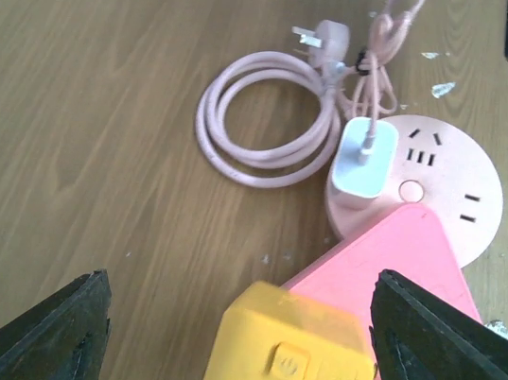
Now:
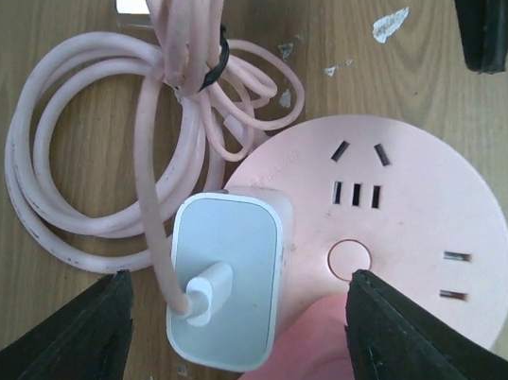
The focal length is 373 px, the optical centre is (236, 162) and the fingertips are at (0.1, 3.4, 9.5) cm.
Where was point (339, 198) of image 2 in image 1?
[410, 157]
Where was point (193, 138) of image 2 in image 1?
[328, 115]
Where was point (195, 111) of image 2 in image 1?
[332, 101]
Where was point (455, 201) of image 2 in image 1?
[475, 169]
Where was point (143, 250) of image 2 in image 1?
[280, 176]
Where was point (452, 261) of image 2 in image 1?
[469, 200]
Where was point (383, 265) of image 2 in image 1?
[430, 196]
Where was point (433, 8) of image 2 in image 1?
[470, 86]
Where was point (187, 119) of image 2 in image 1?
[328, 104]
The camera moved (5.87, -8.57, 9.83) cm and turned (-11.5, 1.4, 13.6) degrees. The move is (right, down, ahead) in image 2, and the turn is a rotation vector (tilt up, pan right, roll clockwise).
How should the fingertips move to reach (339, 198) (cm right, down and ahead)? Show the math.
In image 1: (410, 157)
Lens distortion: small
Corrected for the turn = (410, 157) rotated by (11.5, -1.4, -13.6) degrees = (390, 41)
Parallax in y = 41 − 198 = -157 px
Pixels from centre = 41 − 162 = -121 px
Depth = (focal length × move down − pixels from centre × move ahead) ÷ parallax = (373 × (-8.57) − (-121) × 9.83) ÷ (-157) = (-3196.61 − (-1189.43)) ÷ (-157) = -2007.18 ÷ (-157) = 12.8 cm
Right of the camera = (x − centre x) × depth ÷ focal length = (339 − 236) × 12.8 ÷ 373 = 3.5 cm
Down from the camera = (y − centre y) × depth ÷ focal length = (198 − 162) × 12.8 ÷ 373 = 1.2 cm
From the fingertips = (right, down, depth) − fingertips = (3.5, 1.2, 12.8) − (0.1, 3.4, 9.5) = (3.4, -2.2, 3.3) cm
Would the fingertips close on that exact spot? no
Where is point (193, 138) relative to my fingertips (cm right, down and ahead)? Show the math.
In image 1: (328, 115)
Lens distortion: small
Corrected for the turn = (328, 115) rotated by (11.5, -1.4, -13.6) degrees = (300, 16)
Parallax in y = 16 − 138 = -122 px
Pixels from centre = 16 − 162 = -146 px
Depth = (focal length × move down − pixels from centre × move ahead) ÷ parallax = (373 × (-8.57) − (-146) × 9.83) ÷ (-122) = (-3196.61 − (-1435.18)) ÷ (-122) = -1761.43 ÷ (-122) = 14.4 cm
Right of the camera = (x − centre x) × depth ÷ focal length = (193 − 236) × 14.4 ÷ 373 = -1.7 cm
Down from the camera = (y − centre y) × depth ÷ focal length = (138 − 162) × 14.4 ÷ 373 = -0.9 cm
From the fingertips = (right, down, depth) − fingertips = (-1.7, -0.9, 14.4) − (0.1, 3.4, 9.5) = (-1.8, -4.3, 4.9) cm
Would the fingertips close on that exact spot? no
